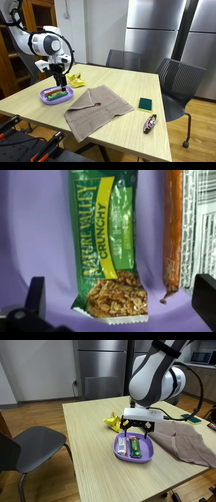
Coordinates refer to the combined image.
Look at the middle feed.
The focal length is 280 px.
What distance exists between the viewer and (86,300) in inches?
7.66

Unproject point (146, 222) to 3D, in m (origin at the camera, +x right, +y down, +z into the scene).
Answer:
(0.027, -0.020, 0.206)

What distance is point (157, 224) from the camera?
20.7 centimetres

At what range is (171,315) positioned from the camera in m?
0.228

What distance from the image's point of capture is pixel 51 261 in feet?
0.672

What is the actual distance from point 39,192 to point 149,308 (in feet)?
0.413

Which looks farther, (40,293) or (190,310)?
(190,310)

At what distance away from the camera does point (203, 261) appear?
7.38 inches

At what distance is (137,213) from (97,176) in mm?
49

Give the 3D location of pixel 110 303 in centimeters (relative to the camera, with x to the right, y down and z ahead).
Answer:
(0.2, 3.8, 19.7)

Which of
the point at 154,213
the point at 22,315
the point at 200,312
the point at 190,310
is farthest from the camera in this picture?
the point at 190,310

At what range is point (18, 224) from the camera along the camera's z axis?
7.55 inches

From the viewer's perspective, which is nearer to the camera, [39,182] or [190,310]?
[39,182]

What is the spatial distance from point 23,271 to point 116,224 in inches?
3.20

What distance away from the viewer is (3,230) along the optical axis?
18.8 cm

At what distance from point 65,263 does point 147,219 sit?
0.068 meters

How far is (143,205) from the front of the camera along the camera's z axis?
0.201 meters
